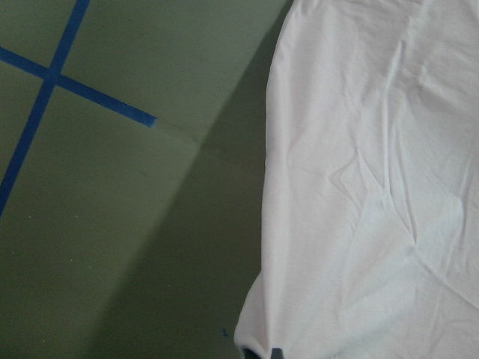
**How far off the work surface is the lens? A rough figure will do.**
~30 centimetres

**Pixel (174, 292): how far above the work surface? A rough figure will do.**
~0 centimetres

